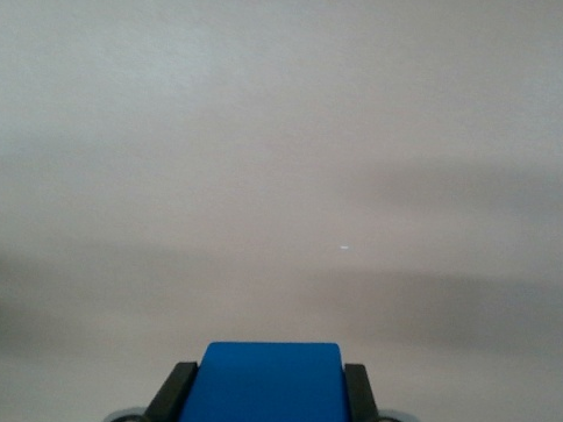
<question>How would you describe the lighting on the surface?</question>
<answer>Dim and soft, with blurry shadows</answer>
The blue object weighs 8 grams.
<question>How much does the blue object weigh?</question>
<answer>8 grams</answer>
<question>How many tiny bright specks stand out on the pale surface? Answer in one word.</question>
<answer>One</answer>
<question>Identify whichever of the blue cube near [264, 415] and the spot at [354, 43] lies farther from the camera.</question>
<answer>The spot at [354, 43].</answer>
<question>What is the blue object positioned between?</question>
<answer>The blue object is between the black gripper fingers.</answer>
